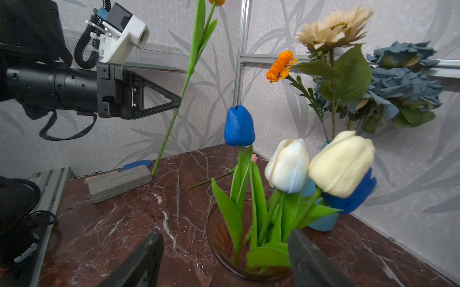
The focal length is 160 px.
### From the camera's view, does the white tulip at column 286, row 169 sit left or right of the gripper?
Right

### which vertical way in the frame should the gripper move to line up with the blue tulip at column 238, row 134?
Up

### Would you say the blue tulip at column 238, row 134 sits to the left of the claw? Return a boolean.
False

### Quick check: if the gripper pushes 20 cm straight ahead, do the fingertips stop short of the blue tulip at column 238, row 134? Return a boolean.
False

